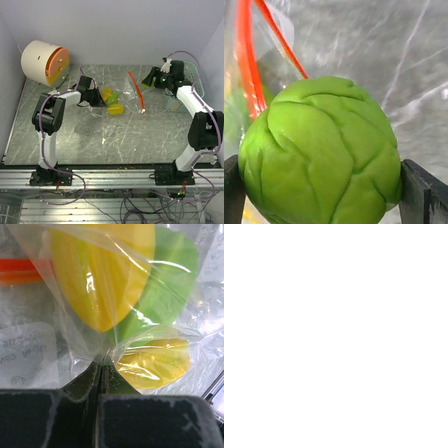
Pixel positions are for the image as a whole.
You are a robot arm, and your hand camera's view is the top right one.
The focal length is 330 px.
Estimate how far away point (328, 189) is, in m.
0.121
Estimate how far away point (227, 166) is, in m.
0.130
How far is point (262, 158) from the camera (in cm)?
12.3
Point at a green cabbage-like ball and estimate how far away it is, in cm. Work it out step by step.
Location: (321, 160)
Endpoints: (268, 107), (381, 220)
Apparent size = sqrt((381 - 268)**2 + (220 - 107)**2) = 160 px
Physical size ~ 6.4 cm
Distance from the camera = focal length * physical size / apparent size = 330 * 6.4 / 160 = 13.2 cm
